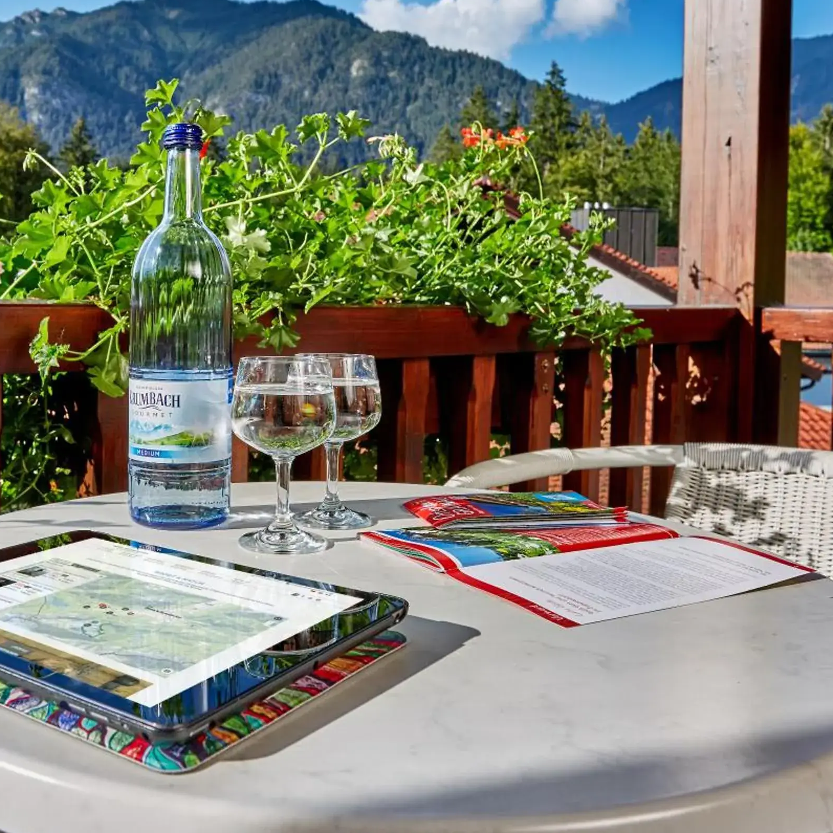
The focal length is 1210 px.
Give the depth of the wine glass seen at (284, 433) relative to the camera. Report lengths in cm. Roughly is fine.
Roughly 72cm.
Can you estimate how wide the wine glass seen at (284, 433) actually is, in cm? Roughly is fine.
The wine glass seen at (284, 433): about 6cm.
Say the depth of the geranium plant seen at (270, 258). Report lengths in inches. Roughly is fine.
Roughly 44in.
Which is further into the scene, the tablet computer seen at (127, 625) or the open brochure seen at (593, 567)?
It would be the open brochure.
